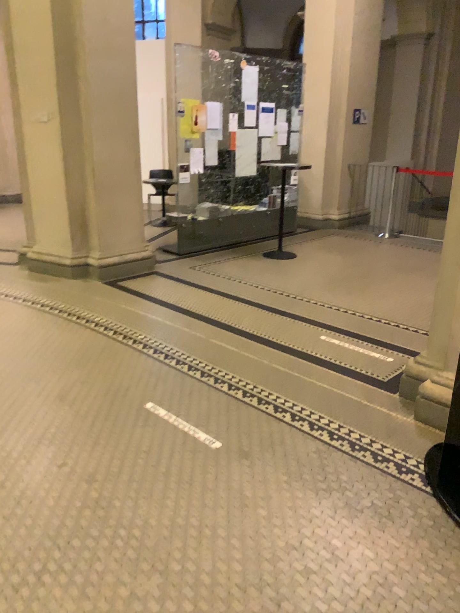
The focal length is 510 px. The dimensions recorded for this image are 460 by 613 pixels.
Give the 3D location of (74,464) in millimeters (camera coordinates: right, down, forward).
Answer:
(-720, 767, 2375)

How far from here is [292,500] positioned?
2.17 m

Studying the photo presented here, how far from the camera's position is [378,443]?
2.57 metres

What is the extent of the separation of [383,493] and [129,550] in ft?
3.59

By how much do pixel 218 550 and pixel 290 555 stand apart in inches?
10.5

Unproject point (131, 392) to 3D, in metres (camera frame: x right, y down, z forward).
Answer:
(-0.58, 0.56, 3.06)

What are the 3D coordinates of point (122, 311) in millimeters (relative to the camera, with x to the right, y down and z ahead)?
(-915, 99, 4371)

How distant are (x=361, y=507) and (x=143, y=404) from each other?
1.33 meters

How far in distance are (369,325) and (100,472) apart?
252 centimetres

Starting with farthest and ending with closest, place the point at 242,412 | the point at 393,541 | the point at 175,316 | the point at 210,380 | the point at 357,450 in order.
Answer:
the point at 175,316, the point at 210,380, the point at 242,412, the point at 357,450, the point at 393,541

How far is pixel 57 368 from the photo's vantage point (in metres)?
3.32

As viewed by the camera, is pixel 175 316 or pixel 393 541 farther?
pixel 175 316

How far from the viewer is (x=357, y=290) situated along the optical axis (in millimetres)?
4988

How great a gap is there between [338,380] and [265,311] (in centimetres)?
134

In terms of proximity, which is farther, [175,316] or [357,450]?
[175,316]

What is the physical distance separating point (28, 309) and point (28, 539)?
2.72 meters

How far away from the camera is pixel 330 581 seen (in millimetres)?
1780

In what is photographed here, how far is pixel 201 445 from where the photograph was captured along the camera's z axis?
8.34 feet

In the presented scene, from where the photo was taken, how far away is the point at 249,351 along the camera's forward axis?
3.65 meters

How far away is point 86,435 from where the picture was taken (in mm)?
2600

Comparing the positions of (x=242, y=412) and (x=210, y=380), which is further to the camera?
(x=210, y=380)

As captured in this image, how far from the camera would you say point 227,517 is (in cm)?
207

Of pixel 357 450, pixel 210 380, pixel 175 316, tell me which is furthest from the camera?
pixel 175 316
